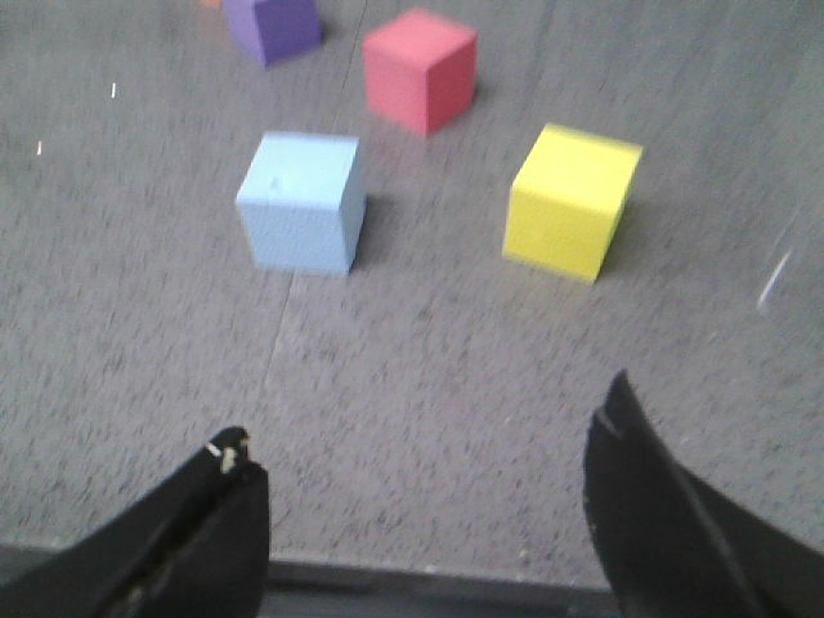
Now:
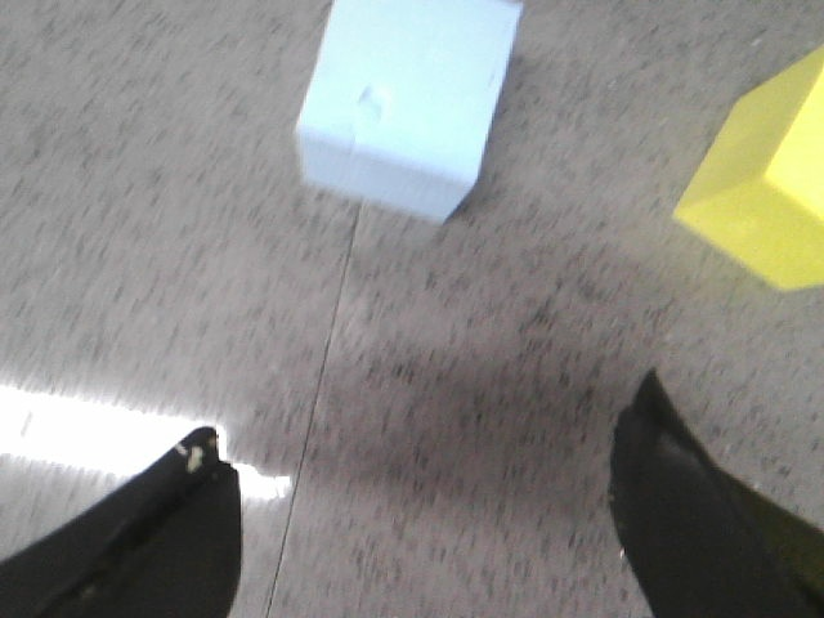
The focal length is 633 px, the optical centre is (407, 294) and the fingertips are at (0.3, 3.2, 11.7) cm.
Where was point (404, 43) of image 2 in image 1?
[295, 160]
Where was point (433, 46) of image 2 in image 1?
[311, 160]
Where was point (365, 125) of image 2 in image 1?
[274, 196]
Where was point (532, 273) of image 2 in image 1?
[414, 291]
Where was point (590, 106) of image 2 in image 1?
[437, 212]
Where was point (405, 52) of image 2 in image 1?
[296, 164]
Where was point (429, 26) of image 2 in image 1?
[308, 153]
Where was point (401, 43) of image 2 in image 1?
[293, 161]
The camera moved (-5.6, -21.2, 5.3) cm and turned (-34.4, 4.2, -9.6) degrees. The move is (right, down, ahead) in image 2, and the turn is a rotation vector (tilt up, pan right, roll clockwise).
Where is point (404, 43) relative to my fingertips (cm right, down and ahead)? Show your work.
In image 1: (295, 160)
Lens distortion: small
Without the rotation = (295, 160) rotated by (34.4, -4.2, 9.6) degrees = (262, -412)
Shift in y = -412 - 43 = -455 px
Pixels from centre = -412 - 294 = -706 px
Depth = (focal length * move down - pixels from centre * move ahead) / shift = (633 * (-21.2) - (-706) * 5.3) / (-455) = (-13419.6 - (-3741.8)) / (-455) = -9677.8 / (-455) = 21.3 cm
Right of the camera = (x - centre x) * depth / focal length = (404 - 407) * 21.3 / 633 = -0.1 cm
Down from the camera = (y - centre y) * depth / focal length = (43 - 294) * 21.3 / 633 = -8.4 cm
From the fingertips = (right, down, depth) - fingertips = (-0.1, -8.4, 21.3) - (0.3, 3.2, 11.7) = (-0.4, -11.6, 9.6) cm
Between the fingers? no
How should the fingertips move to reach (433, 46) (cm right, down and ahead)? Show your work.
In image 1: (311, 160)
Lens distortion: small
Without the rotation = (311, 160) rotated by (34.4, -4.2, 9.6) degrees = (286, -406)
Shift in y = -406 - 46 = -452 px
Pixels from centre = -406 - 294 = -700 px
Depth = (focal length * move down - pixels from centre * move ahead) / shift = (633 * (-21.2) - (-700) * 5.3) / (-452) = (-13419.6 - (-3710)) / (-452) = -9709.6 / (-452) = 21.5 cm
Right of the camera = (x - centre x) * depth / focal length = (433 - 407) * 21.5 / 633 = 0.9 cm
Down from the camera = (y - centre y) * depth / focal length = (46 - 294) * 21.5 / 633 = -8.4 cm
From the fingertips = (right, down, depth) - fingertips = (0.9, -8.4, 21.5) - (0.3, 3.2, 11.7) = (0.6, -11.6, 9.8) cm
Between the fingers? no
